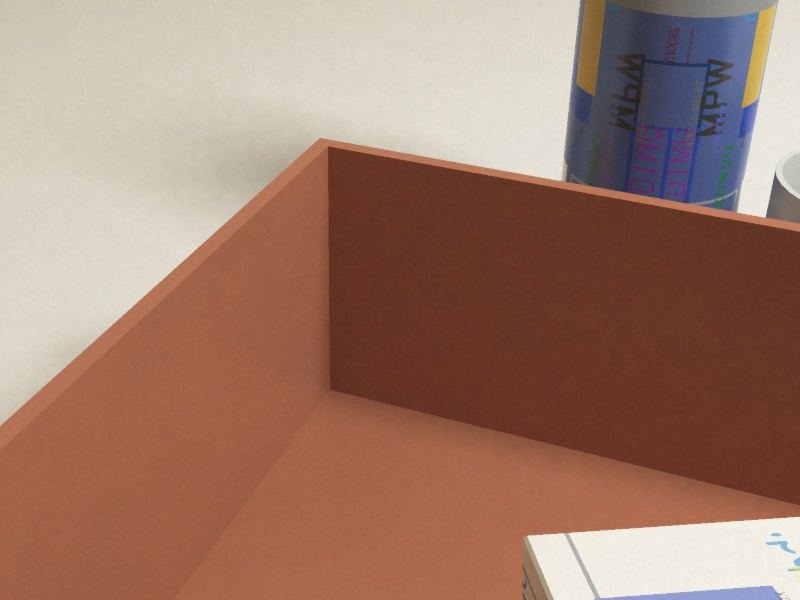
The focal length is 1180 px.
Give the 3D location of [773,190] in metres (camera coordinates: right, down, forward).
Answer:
(0.172, -0.050, 0.545)

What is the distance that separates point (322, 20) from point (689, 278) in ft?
1.98

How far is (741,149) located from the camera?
21.59 inches

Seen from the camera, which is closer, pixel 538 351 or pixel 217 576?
pixel 217 576

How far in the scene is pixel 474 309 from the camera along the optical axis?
18.74 inches

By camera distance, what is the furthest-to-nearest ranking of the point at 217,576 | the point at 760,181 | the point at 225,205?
the point at 760,181, the point at 225,205, the point at 217,576

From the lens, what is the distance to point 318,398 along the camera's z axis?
513 millimetres

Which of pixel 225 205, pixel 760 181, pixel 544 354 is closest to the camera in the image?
pixel 544 354

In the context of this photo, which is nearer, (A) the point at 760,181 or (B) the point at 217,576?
(B) the point at 217,576

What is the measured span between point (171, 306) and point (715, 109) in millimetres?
276

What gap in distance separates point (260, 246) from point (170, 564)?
115 mm

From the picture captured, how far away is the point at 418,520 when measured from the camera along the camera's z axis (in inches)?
17.83

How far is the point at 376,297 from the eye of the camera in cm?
49.1

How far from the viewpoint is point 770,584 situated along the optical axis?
23.7 cm

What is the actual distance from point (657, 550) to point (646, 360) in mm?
214

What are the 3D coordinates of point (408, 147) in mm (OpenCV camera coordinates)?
(5, -98, 758)

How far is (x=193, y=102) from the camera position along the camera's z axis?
814 millimetres

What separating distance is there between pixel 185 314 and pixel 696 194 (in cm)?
27.0

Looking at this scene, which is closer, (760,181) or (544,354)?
(544,354)

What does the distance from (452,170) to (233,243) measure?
9.5 centimetres

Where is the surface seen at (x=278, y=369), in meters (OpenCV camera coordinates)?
(-0.047, 0.027, 0.463)

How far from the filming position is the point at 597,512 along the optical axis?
1.507ft

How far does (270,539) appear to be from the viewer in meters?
0.44
